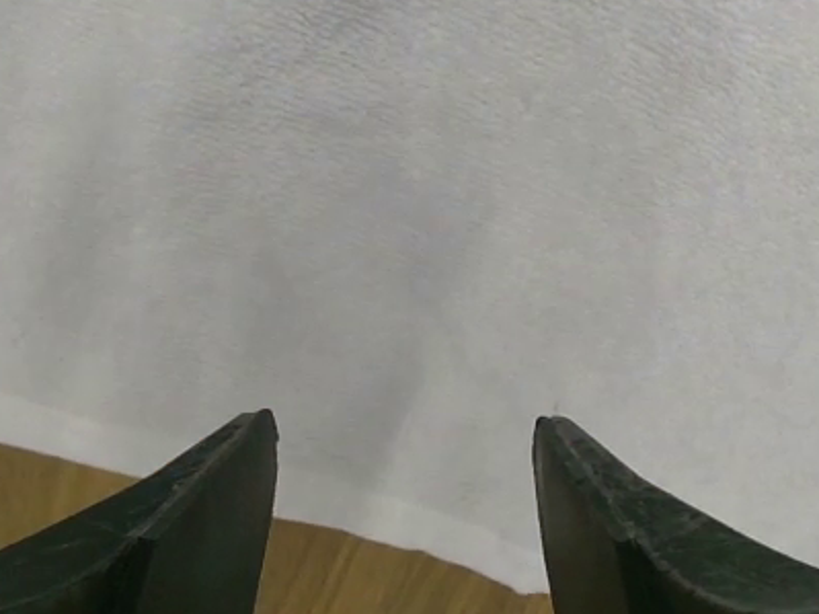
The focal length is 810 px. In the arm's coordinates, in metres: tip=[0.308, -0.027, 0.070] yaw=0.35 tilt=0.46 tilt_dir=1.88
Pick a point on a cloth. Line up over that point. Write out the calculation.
Cloth: at (409, 144)
Spot straight below the gripper: (406, 316)
Offset right in the picture: about 0.002 m
Offset up in the picture: about 0.042 m
Picture right, in the arm's axes = (cos(yaw), sin(yaw)) = (cos(0.35), sin(0.35)) = (0.939, 0.343)
Picture up, in the arm's axes = (-sin(yaw), cos(yaw)) = (-0.343, 0.939)
Move = offset right * picture right + offset up * picture up = 0.002 * (0.939, 0.343) + 0.042 * (-0.343, 0.939) = (-0.013, 0.040) m
Goal = tip + move = (0.308, -0.027) + (-0.013, 0.040) = (0.295, 0.013) m
Distance to move = sqrt((-0.013)^2 + 0.040^2) = 0.042 m
Lined up before the move (within 0.02 m)? 0.042 >= 0.02, so no
